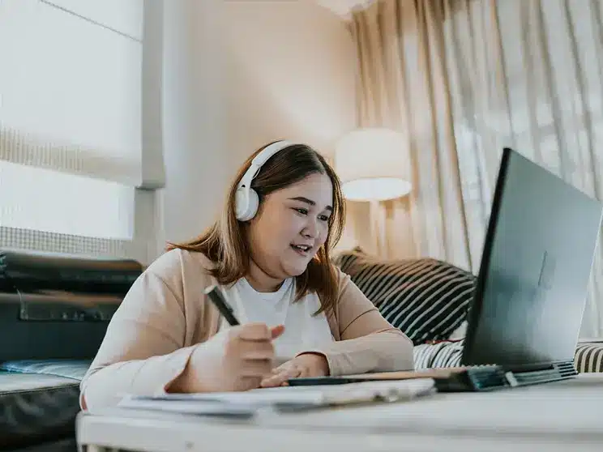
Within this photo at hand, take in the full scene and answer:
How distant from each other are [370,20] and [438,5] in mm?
452

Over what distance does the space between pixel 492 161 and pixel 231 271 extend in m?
1.97

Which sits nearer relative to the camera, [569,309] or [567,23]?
[569,309]

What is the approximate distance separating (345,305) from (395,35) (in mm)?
2317

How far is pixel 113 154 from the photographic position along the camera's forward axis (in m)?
2.40

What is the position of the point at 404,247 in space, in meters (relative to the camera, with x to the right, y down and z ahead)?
(0.51, 0.11, 3.08)

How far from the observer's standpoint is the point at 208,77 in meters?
2.75

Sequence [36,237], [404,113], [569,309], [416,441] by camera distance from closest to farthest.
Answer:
[416,441] → [569,309] → [36,237] → [404,113]

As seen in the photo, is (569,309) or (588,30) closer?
(569,309)

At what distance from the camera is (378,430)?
1.22ft

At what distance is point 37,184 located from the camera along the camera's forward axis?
87.9 inches

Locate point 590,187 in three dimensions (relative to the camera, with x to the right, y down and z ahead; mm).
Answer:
(1166, -155, 2502)

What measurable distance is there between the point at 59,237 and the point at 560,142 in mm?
2035

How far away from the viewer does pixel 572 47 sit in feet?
8.50

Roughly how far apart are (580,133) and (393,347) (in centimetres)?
191

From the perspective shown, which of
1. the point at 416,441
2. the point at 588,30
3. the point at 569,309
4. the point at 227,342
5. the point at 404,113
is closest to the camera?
the point at 416,441

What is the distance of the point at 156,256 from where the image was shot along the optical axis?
253 centimetres

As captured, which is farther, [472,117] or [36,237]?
[472,117]

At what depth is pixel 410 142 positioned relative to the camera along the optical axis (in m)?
3.11

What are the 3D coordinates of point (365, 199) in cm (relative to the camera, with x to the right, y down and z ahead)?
(31, -13, 298)

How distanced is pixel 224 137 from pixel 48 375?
1.48 meters

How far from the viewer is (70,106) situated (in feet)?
7.56

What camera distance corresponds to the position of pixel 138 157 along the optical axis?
2.47m
